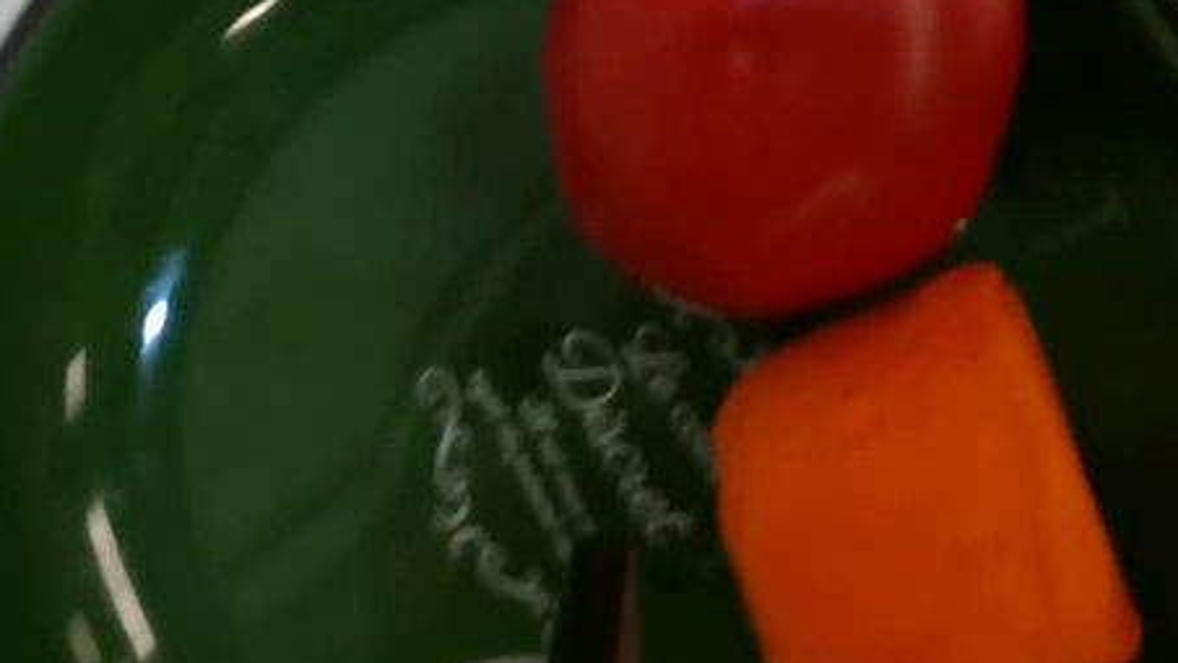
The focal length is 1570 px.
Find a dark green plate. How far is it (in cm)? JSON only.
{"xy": [191, 328], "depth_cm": 28.0}
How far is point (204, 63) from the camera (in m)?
0.273
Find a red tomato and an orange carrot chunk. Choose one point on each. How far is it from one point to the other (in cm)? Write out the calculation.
Red tomato: at (778, 53), depth ≈ 19.9 cm
Orange carrot chunk: at (924, 500), depth ≈ 20.9 cm
Gap in the image plane ≈ 6.1 cm
Depth gap = 20.9 - 19.9 = 1.0 cm
Total distance = sqrt(gap in the image plane^2 + depth gap^2) = sqrt(6.1^2 + 1.0^2) = 6.2 cm
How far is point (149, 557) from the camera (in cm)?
27.8
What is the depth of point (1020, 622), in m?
0.208
